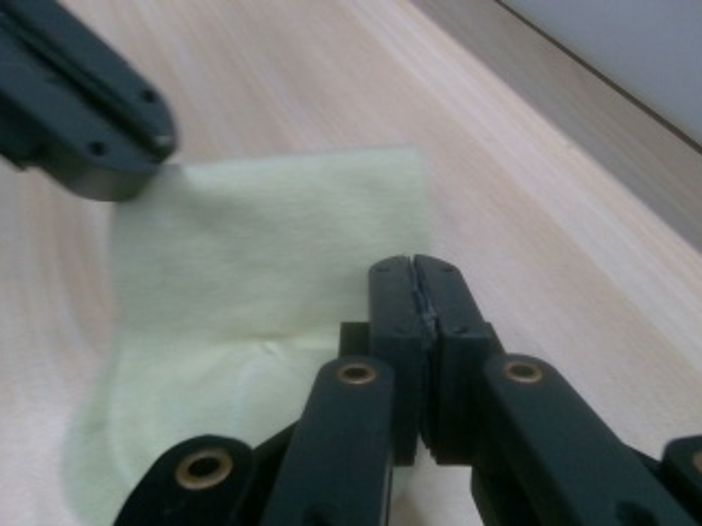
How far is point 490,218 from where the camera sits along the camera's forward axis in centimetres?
15.2

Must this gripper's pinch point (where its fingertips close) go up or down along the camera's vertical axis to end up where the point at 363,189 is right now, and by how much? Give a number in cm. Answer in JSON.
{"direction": "up", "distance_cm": 2.2}

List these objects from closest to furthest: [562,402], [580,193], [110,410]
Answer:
1. [562,402]
2. [110,410]
3. [580,193]

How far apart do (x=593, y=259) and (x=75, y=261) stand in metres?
0.161

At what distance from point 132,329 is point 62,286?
0.048 m

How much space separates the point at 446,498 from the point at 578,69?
0.540ft

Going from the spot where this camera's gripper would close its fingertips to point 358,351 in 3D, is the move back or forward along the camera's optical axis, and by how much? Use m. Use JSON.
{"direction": "back", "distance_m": 0.037}

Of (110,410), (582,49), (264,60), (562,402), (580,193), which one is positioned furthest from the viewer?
(264,60)

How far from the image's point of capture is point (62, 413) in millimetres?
130

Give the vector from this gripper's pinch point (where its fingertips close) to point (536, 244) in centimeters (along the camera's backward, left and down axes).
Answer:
(-3.4, -4.5, -1.2)

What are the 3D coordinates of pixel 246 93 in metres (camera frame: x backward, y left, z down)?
(-0.189, 0.041, -0.067)

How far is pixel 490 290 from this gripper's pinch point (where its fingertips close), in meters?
0.039

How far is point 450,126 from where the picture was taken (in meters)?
0.173

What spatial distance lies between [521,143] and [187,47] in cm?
14.6

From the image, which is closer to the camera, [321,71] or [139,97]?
[139,97]

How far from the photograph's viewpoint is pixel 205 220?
97 mm

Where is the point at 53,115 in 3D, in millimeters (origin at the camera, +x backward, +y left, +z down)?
(-92, 56, -28)

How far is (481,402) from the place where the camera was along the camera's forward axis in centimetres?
6.6

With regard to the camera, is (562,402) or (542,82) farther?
(542,82)

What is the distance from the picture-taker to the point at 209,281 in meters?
0.102

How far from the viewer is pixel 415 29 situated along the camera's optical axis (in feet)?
0.666

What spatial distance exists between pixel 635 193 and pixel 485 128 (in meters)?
0.055

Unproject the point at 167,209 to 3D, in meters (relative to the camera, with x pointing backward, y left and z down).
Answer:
(-0.102, 0.038, -0.011)

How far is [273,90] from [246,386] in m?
0.128

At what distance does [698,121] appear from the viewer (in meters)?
0.150

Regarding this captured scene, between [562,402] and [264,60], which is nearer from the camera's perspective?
[562,402]

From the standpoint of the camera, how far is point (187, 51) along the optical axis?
20.5cm
